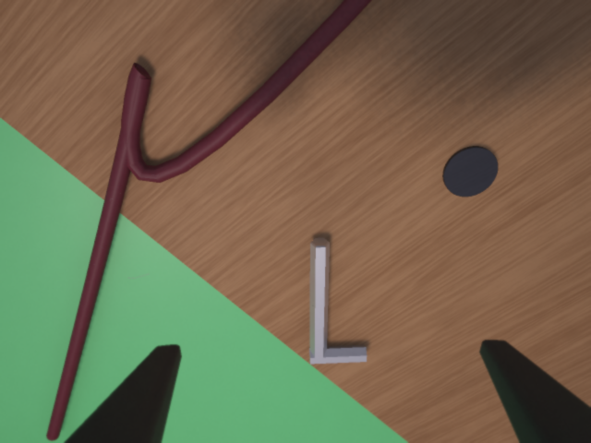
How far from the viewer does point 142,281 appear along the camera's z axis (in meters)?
0.20

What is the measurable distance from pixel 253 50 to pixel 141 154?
0.185ft

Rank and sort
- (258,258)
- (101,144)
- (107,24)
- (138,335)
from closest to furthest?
(107,24) → (101,144) → (258,258) → (138,335)

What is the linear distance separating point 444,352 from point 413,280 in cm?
5.2

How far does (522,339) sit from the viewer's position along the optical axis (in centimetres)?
23.1

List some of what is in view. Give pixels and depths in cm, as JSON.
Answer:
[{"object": "coin", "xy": [470, 171], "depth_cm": 17.9}, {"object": "hex key", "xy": [321, 312], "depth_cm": 20.7}]

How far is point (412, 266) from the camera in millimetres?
205

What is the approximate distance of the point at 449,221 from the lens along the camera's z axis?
7.62 inches

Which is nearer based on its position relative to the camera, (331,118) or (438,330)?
(331,118)

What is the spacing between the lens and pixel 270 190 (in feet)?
0.60

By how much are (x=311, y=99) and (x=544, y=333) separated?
170 millimetres

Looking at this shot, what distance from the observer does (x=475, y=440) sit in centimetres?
27.3

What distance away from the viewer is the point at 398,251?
0.657ft

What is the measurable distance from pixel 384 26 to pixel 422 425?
219mm

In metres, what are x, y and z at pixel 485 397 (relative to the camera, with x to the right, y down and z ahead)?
(0.106, 0.098, 0.253)

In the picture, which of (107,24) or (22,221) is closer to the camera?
(107,24)

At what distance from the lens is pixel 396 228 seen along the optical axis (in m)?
0.19

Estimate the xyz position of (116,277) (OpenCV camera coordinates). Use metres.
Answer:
(-0.079, 0.025, 0.202)
